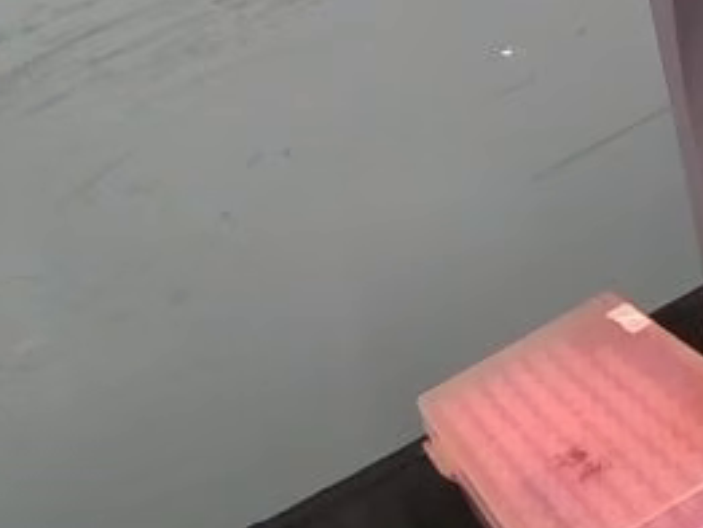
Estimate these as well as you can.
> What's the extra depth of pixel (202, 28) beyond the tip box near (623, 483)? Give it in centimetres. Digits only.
37.8
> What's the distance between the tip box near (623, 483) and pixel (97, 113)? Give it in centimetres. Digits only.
46.9
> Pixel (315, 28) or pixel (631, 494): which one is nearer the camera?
pixel (631, 494)
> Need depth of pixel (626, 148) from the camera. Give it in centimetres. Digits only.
73.1
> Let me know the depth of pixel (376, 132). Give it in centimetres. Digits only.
69.9
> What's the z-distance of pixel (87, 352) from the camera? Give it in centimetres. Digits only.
71.5
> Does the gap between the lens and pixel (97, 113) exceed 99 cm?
no
